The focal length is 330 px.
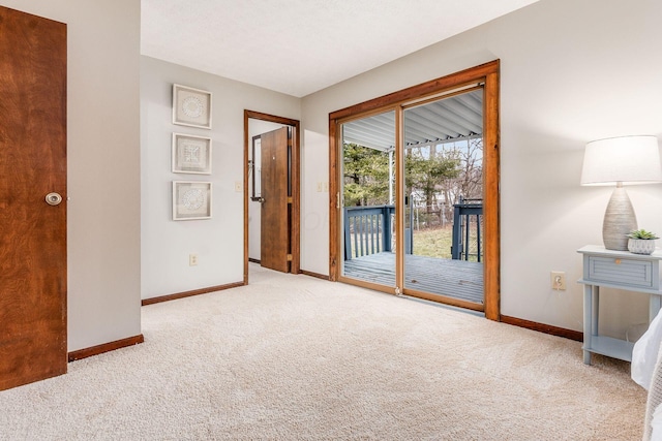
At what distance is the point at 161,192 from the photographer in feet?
10.3

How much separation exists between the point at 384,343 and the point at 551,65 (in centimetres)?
215

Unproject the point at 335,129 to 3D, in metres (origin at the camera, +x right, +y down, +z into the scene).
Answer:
(0.05, -1.04, 3.83)

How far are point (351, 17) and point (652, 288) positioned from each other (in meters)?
2.45

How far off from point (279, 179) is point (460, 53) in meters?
2.64

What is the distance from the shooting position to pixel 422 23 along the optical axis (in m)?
2.53

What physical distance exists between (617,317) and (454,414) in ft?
4.57

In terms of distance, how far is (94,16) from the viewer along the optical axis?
1928 mm

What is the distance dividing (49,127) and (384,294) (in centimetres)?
283

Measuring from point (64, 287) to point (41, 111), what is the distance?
907mm

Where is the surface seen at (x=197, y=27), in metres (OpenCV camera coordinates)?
(-1.03, -1.49, 2.58)

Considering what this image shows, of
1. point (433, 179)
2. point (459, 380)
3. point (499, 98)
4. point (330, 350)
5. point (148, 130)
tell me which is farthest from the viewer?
point (433, 179)

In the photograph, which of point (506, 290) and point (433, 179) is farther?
point (433, 179)

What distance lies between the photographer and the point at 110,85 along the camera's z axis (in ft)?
6.56

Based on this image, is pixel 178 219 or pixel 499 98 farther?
pixel 178 219

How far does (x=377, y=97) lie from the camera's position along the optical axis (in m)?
3.35

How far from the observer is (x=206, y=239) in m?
3.45

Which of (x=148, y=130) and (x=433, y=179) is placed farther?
(x=433, y=179)

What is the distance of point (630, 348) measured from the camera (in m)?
1.78

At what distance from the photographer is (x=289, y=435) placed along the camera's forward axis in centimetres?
128

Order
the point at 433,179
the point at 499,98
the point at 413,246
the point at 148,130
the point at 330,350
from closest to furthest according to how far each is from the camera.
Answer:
1. the point at 330,350
2. the point at 499,98
3. the point at 148,130
4. the point at 433,179
5. the point at 413,246

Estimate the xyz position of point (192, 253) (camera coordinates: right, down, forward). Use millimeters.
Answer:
(-1382, 331, 3354)

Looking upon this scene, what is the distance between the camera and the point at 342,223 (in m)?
3.91
